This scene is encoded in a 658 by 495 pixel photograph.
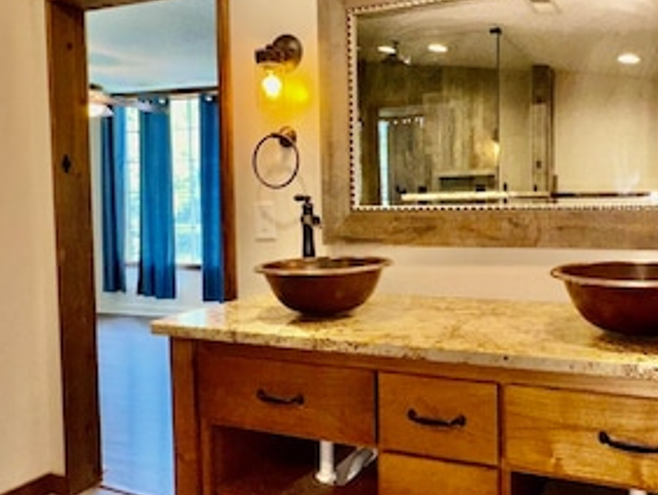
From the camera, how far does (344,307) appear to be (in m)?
1.50

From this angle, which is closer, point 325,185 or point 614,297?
point 614,297

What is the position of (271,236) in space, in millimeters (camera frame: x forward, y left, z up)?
(2099, 174, 40)

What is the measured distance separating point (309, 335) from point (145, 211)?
5.21 metres

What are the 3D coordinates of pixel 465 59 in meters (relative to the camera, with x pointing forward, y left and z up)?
(1.73, -0.42, 0.56)

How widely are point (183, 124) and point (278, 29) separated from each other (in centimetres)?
423

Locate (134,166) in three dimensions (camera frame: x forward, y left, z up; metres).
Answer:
(6.36, 1.88, 0.82)

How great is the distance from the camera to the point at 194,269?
20.1 feet

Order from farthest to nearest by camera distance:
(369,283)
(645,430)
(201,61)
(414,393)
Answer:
(201,61)
(369,283)
(414,393)
(645,430)

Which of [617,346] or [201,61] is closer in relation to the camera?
[617,346]

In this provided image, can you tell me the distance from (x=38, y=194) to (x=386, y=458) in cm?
190

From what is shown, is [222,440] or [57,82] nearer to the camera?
[222,440]

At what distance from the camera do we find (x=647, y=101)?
4.81 ft

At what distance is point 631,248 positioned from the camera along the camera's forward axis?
4.98ft

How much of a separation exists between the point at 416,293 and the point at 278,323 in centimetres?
54

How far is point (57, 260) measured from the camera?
2.57m

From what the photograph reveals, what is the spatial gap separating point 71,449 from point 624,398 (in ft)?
7.40

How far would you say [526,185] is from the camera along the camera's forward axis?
1650 mm

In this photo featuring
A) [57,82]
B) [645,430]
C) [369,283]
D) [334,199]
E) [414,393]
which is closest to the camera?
[645,430]

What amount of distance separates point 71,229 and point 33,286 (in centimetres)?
26

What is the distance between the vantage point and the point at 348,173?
1.93 metres

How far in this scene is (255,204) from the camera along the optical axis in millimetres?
2127

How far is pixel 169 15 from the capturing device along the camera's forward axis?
3.51 m
